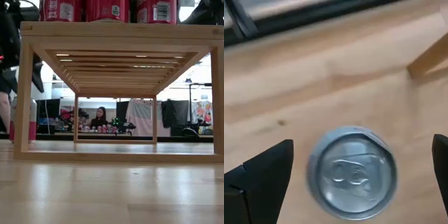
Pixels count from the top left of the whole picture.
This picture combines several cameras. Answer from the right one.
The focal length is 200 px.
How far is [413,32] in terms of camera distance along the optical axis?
11.07 inches

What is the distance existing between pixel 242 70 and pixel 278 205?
0.696 ft

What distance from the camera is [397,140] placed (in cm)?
25.7

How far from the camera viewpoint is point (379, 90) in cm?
26.3

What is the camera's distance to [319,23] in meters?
0.266

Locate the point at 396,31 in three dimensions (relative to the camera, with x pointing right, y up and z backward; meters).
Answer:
(0.083, 0.110, -0.277)

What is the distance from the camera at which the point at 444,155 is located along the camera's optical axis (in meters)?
0.091

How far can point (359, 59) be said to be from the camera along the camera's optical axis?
266mm

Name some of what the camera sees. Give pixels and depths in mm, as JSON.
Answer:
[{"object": "black table frame rail", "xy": [244, 19], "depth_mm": 236}]

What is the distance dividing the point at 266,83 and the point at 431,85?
21.7 cm

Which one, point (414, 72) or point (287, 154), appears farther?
point (414, 72)

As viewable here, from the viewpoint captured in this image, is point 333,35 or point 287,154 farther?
point 333,35

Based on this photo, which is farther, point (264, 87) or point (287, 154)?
point (264, 87)

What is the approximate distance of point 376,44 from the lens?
0.889 feet

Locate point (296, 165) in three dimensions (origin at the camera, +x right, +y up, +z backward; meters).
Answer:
(-0.048, -0.064, -0.242)

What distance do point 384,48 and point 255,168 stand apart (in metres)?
0.244

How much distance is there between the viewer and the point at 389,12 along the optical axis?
279mm

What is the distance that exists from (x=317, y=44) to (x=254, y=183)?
0.229m
